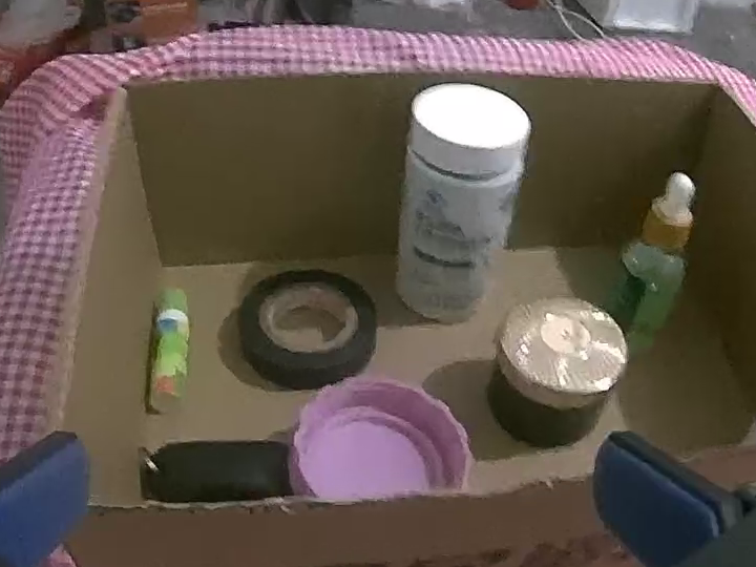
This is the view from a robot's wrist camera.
- To widen the gap between the shiny gold lid seen at [559, 371] and the round purple plastic lid seen at [380, 449] by nudging only the round purple plastic lid seen at [380, 449], which side of the round purple plastic lid seen at [380, 449] do you touch, right or left, in the camera's view?
A) right B) left
- A)
- Tracing a straight line with your finger from the round purple plastic lid seen at [380, 449] toward the shiny gold lid seen at [559, 371], do you move left or right?
A) right B) left
- A)
